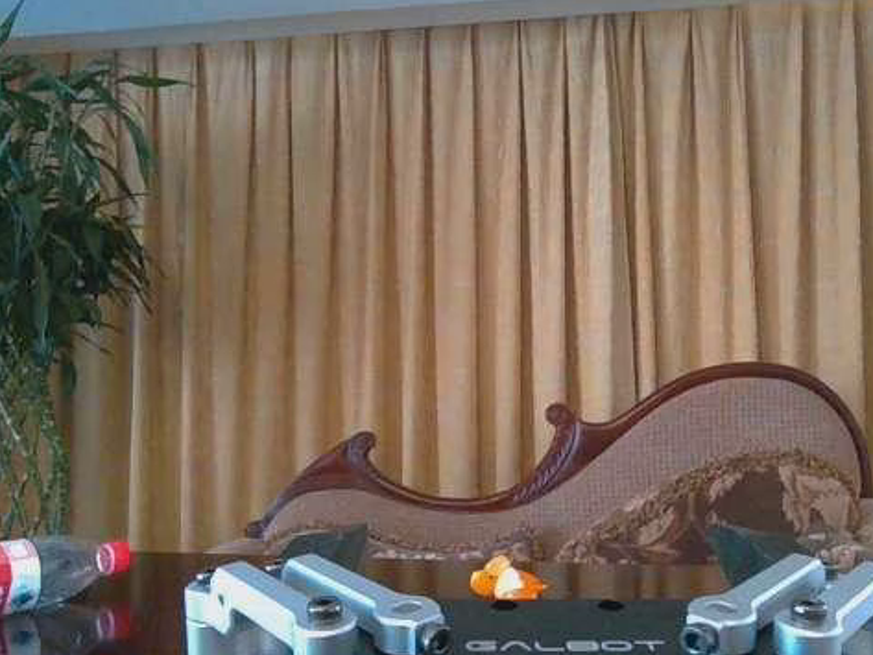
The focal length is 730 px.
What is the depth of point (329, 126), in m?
2.69
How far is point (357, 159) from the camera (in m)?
2.67
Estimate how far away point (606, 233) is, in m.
2.49
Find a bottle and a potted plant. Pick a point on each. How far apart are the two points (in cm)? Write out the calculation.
Bottle: pixel (2, 578), depth ≈ 61.4 cm
Potted plant: pixel (30, 240), depth ≈ 200.5 cm
Gap in the image plane ≈ 104.5 cm
Depth gap = 200.5 - 61.4 = 139.1 cm
Distance = sqrt(gap in the image plane^2 + depth gap^2) = sqrt(104.5^2 + 139.1^2) = 174.0 cm
